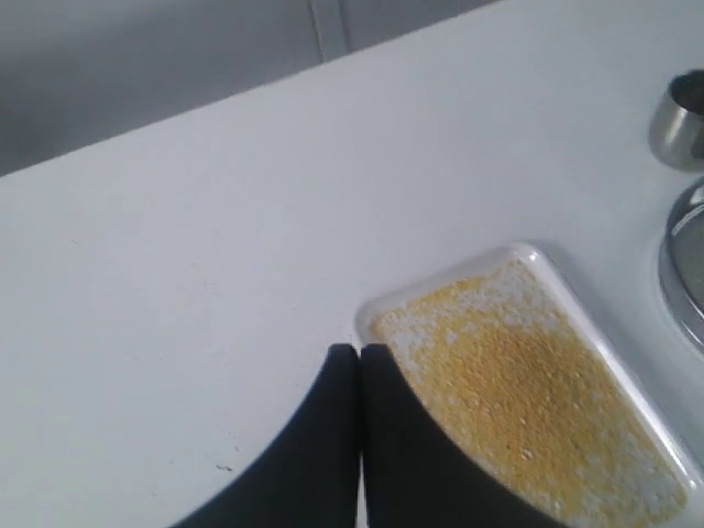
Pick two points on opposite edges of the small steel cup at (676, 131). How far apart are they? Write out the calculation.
Physical span ≈ 8.7 cm
Edges: (676, 78), (676, 167)
Span in the image = 167 - 78 = 89 px
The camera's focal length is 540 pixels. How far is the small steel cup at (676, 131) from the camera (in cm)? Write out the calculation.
Depth = focal length · physical span / span in the image = 540 · 8.7 / 89 = 52.8 cm
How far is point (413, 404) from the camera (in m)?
0.090
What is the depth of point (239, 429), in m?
0.454
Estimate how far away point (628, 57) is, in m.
0.671
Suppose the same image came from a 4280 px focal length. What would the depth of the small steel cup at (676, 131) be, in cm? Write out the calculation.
Depth = focal length · physical span / span in the image = 4280 · 8.7 / 89 = 418.4 cm
